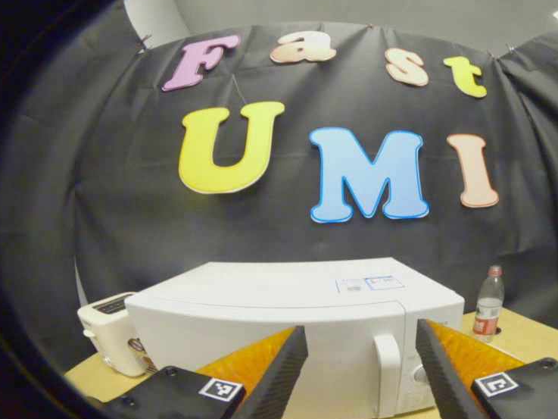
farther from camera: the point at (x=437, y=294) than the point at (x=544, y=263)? No.
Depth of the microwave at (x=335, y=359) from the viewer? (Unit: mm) 202 millimeters.
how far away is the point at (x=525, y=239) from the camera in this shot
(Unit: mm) 519 millimeters.
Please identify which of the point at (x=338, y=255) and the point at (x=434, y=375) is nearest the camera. The point at (x=434, y=375).
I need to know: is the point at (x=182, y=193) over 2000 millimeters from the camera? No.
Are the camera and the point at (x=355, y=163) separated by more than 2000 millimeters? No.
